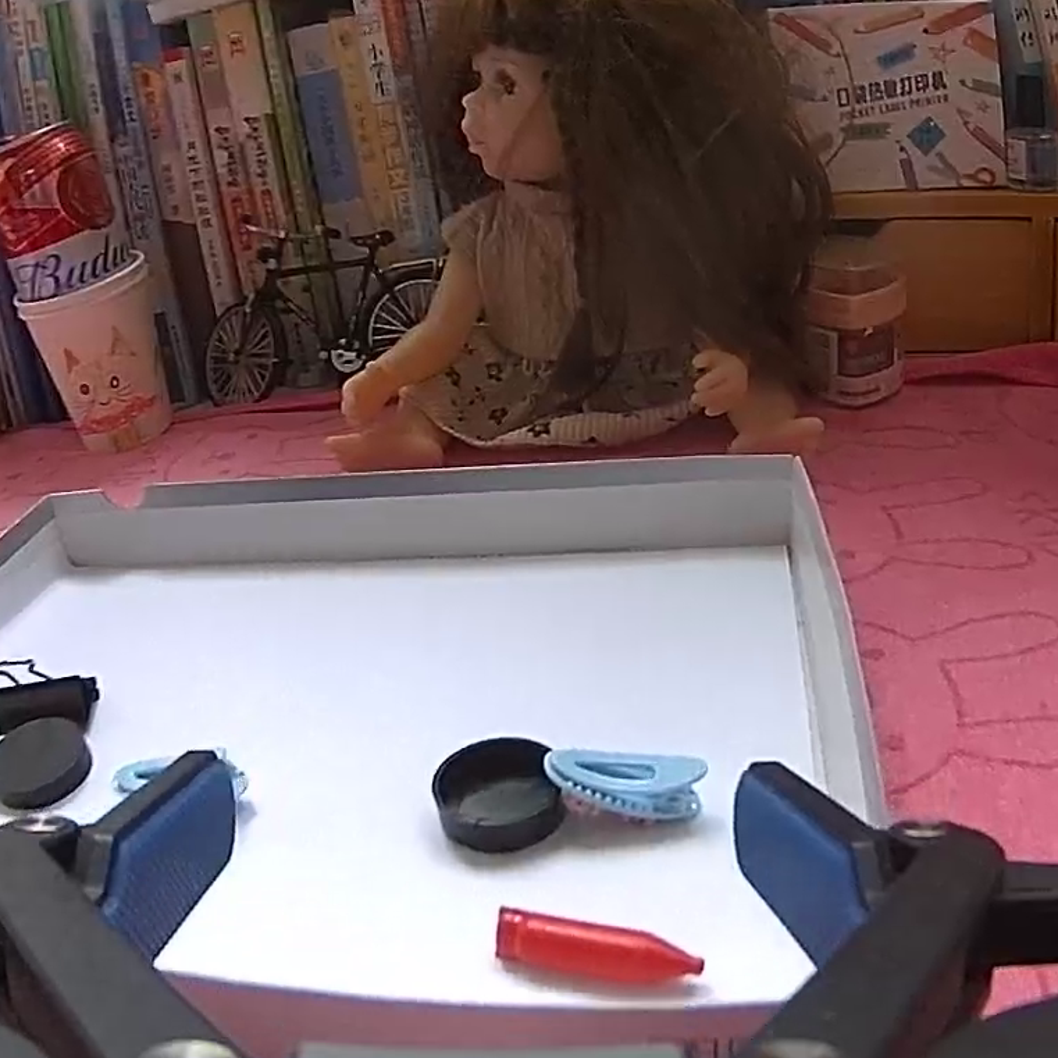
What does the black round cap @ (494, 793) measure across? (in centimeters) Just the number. 2.8
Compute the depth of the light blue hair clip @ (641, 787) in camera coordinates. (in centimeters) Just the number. 23.9
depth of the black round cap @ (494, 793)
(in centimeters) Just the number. 25.1
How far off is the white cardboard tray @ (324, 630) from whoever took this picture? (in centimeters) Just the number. 34.6
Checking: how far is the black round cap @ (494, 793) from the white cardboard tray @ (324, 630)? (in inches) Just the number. 4.5
